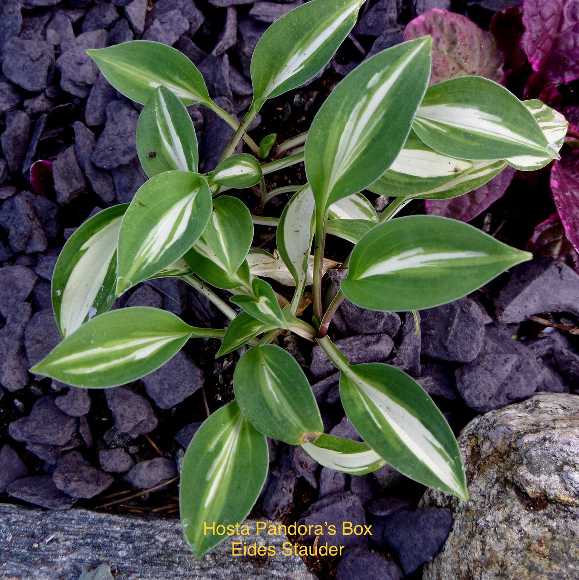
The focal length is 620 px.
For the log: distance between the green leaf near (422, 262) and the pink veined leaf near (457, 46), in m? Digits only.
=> 0.133
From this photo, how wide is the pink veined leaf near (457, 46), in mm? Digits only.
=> 32
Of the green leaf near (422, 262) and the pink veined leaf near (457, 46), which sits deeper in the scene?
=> pink veined leaf
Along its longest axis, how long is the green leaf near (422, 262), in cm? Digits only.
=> 5.7
